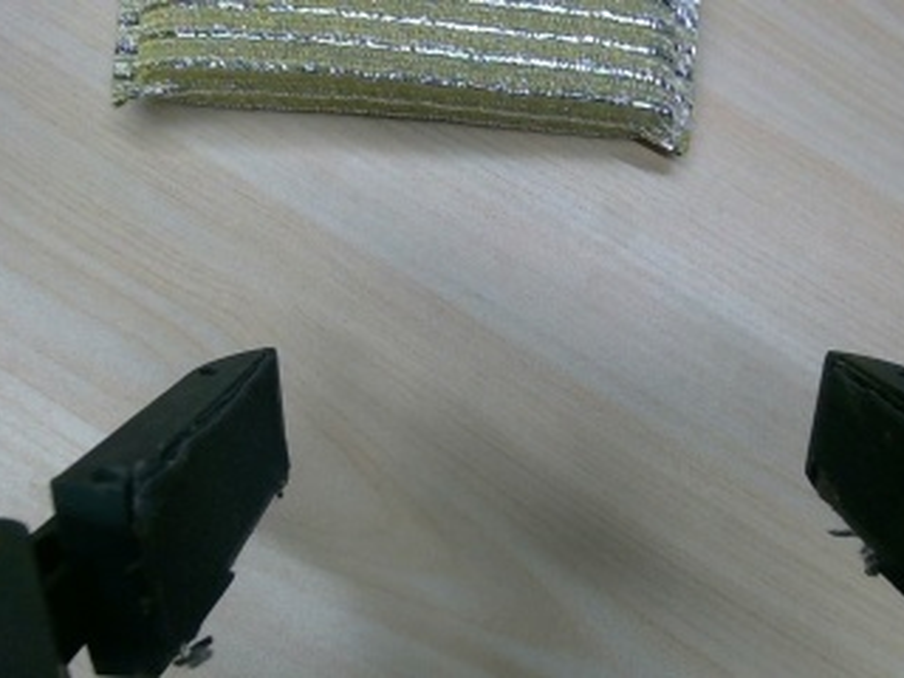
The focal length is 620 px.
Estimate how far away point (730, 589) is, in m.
0.131
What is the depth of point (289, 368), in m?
0.133
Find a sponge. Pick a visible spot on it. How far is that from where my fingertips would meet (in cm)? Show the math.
Where the fingertips would meet: at (541, 374), depth ≈ 11.2 cm
Sponge: at (405, 55), depth ≈ 13.4 cm
Ahead = object depth − fingertip depth = 13.4 − 11.2 = 2.2 cm
Right of the fingertips ≈ -2.8 cm
Down from the fingertips ≈ -6.9 cm
Straight-line distance = √(ahead² + right² + down²) = √(2.2² + (-2.8)² + (-6.9)²) = 7.8 cm
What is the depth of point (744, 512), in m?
0.134
